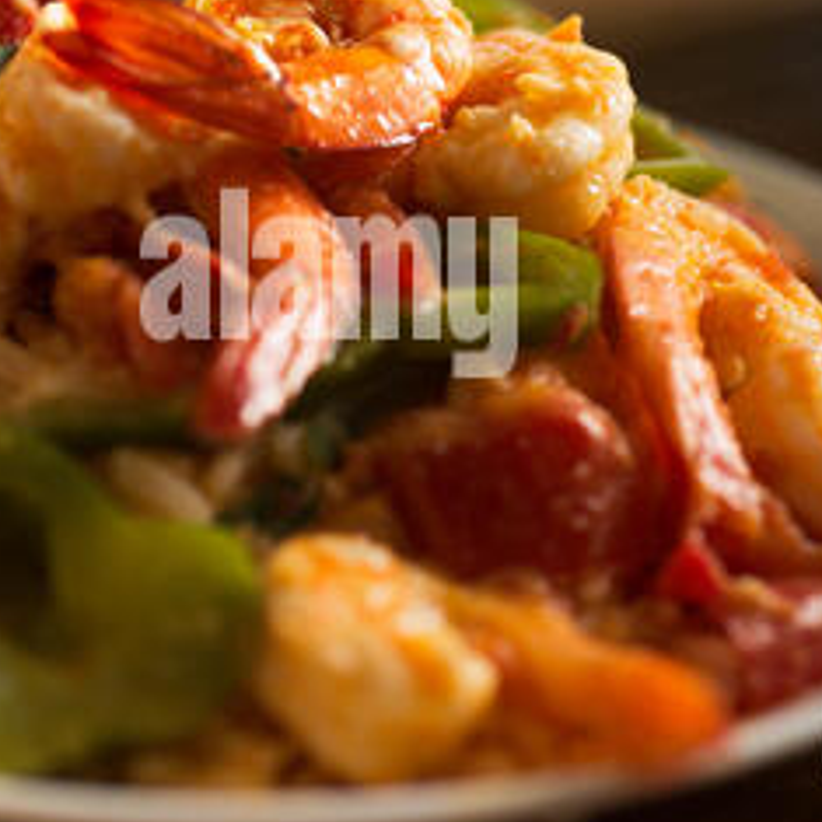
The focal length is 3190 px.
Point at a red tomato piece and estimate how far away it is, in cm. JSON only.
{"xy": [522, 487], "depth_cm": 43.4}
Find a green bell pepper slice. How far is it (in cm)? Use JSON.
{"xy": [428, 358], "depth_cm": 44.7}
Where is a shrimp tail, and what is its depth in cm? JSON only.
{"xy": [292, 299], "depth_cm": 42.5}
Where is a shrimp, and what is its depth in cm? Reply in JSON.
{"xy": [452, 669], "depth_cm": 39.6}
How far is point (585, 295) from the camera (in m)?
0.46
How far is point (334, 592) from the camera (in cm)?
40.4
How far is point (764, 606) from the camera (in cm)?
42.6
